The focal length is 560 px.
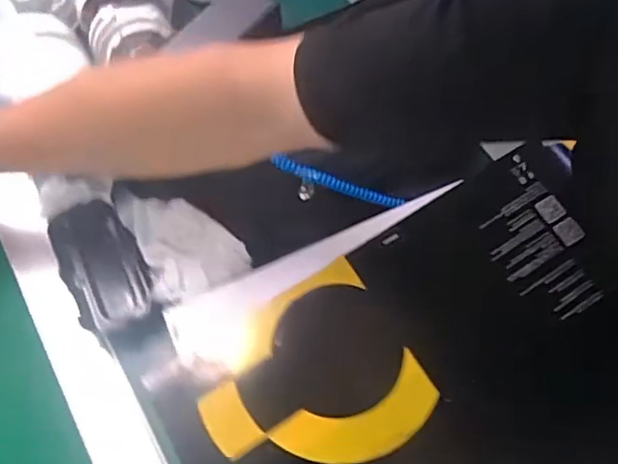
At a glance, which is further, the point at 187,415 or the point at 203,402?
the point at 187,415

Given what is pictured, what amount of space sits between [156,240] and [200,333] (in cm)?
7.7

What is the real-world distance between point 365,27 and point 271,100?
0.205ft

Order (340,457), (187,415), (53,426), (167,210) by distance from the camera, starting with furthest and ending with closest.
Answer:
(53,426) > (187,415) > (167,210) > (340,457)

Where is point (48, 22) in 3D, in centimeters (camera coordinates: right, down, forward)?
(-21.3, -17.2, 47.1)

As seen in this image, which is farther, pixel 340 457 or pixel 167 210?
pixel 167 210

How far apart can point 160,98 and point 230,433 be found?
0.224 meters

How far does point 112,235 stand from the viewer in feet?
1.515

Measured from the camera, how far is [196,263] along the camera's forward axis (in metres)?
0.426

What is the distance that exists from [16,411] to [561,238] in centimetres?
51.4

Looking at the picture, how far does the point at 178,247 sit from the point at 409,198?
183 mm

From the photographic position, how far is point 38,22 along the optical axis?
469 millimetres

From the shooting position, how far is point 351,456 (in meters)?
0.377

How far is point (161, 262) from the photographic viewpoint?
0.427 meters

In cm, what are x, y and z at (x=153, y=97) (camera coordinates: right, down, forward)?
(-8.4, -7.3, 30.9)

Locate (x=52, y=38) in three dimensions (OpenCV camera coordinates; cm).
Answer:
(-20.7, -15.6, 46.5)

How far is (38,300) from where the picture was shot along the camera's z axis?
17.87 inches

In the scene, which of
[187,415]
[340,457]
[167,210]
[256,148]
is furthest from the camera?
[187,415]

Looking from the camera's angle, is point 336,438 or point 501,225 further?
point 501,225

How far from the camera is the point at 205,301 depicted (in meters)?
0.427

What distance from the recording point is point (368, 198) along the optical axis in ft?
1.453

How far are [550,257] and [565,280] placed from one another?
0.020m

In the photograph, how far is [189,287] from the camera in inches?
16.77
